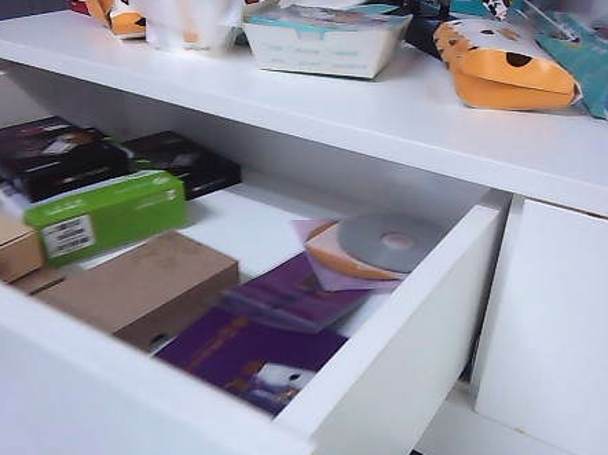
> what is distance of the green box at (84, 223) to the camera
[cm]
53.5 cm
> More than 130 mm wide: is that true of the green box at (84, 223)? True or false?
false
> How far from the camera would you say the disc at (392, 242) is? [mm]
591 mm
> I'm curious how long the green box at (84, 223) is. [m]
0.133 m
